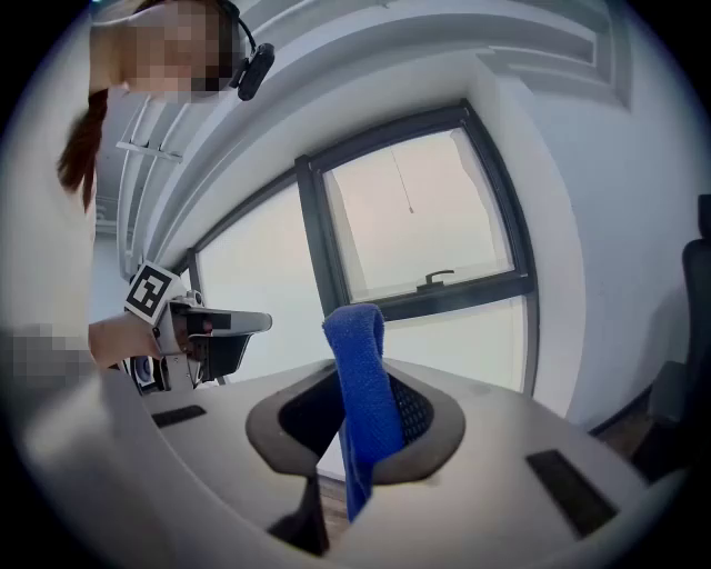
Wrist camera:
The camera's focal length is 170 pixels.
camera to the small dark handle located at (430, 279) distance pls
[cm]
around 68.8 cm
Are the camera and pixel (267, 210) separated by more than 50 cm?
yes
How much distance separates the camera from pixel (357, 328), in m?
around 0.084 m
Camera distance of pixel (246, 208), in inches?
around 38.1 in
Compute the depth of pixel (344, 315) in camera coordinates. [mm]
around 93 mm
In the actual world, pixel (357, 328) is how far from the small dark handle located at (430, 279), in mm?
around 682 mm
